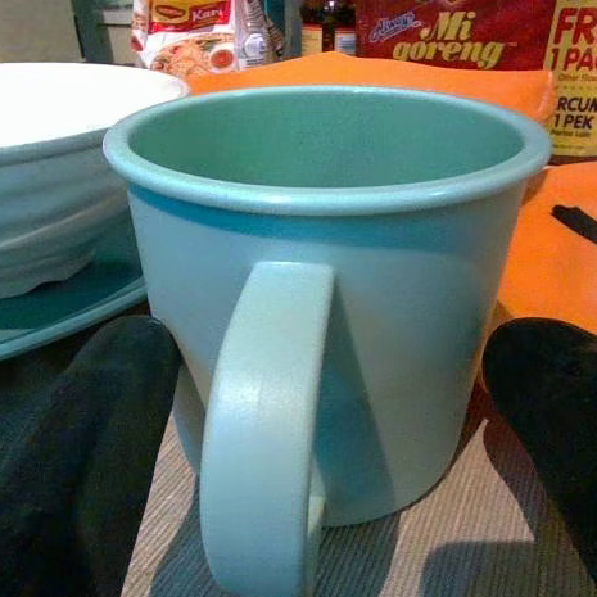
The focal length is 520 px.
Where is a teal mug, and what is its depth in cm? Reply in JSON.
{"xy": [324, 294], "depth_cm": 7.2}
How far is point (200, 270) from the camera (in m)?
0.09
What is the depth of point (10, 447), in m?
0.06
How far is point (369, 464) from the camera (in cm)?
10.2
